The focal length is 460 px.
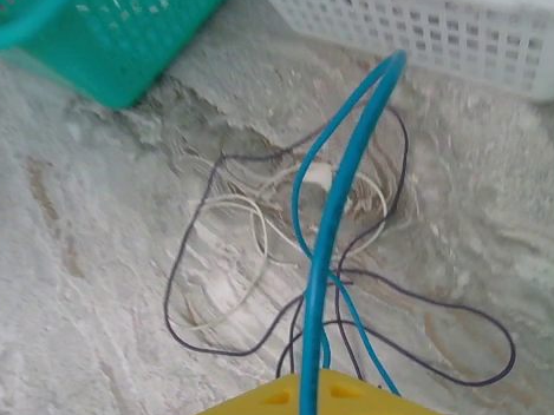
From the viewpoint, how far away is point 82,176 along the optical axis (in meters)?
0.34

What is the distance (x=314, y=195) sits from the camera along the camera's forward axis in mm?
280

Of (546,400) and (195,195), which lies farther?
(195,195)

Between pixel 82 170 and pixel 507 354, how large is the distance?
298mm

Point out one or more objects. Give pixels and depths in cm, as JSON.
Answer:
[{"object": "desk", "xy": [31, 325], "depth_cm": 29.0}]

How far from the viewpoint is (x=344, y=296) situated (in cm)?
24.5

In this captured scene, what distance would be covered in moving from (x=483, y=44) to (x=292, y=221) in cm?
14.1

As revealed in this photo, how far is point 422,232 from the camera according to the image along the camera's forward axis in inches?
9.85

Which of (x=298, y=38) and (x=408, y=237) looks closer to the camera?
(x=408, y=237)

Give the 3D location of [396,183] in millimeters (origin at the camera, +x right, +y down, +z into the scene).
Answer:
(70, -14, 268)

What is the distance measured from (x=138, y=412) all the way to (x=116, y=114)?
217 millimetres

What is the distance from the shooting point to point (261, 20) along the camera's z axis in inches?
14.39

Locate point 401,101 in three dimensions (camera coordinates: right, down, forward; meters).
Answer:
(0.080, -0.068, 0.295)

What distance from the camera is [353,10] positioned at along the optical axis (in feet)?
0.87

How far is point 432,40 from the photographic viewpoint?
25.6 cm

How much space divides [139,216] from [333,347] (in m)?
0.15

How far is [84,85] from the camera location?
1.023ft

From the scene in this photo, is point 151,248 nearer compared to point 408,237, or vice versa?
point 408,237
